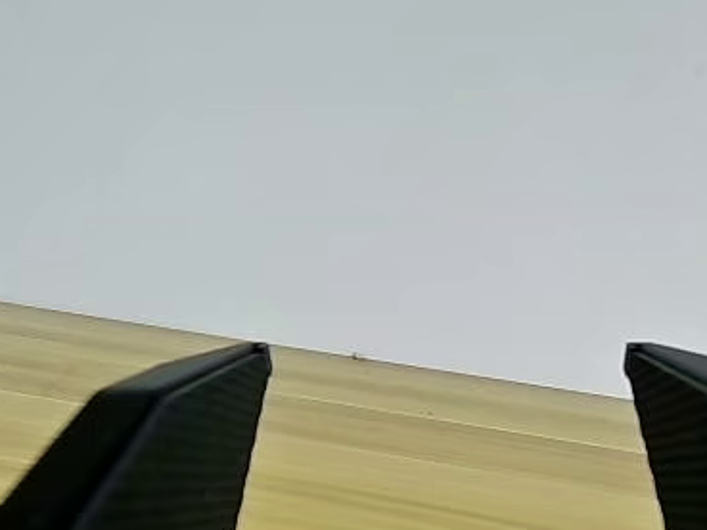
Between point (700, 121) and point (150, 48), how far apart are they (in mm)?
682

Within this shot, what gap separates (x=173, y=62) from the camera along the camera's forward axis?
80.5 centimetres

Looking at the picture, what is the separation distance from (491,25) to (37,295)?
28.40 inches

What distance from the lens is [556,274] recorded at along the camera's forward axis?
69.4 cm

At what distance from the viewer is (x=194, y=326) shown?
2.754 ft

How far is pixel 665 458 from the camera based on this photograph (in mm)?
80

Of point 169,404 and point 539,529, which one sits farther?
point 539,529

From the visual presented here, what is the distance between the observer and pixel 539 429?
21.38 inches

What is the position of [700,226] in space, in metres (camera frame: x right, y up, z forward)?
(0.409, 0.047, 0.638)

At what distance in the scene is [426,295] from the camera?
745 millimetres

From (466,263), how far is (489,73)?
0.754 feet

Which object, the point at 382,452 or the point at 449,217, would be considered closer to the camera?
the point at 382,452

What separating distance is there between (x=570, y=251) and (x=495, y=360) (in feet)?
0.554

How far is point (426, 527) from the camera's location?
339 millimetres

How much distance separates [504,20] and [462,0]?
55mm

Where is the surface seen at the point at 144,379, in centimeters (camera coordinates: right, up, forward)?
(-2.6, -1.5, 8.0)

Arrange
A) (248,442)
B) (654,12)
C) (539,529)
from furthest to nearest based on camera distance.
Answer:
(654,12) > (539,529) > (248,442)

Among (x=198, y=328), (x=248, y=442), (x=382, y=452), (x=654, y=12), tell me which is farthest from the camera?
(x=198, y=328)

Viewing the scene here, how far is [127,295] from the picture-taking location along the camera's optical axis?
0.861 m

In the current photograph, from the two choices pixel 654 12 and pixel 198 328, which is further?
pixel 198 328

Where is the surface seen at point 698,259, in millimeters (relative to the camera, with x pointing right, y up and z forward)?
(410, 8, 641)

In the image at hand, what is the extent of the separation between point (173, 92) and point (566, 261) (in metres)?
0.544

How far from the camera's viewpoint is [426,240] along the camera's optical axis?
73.8 centimetres
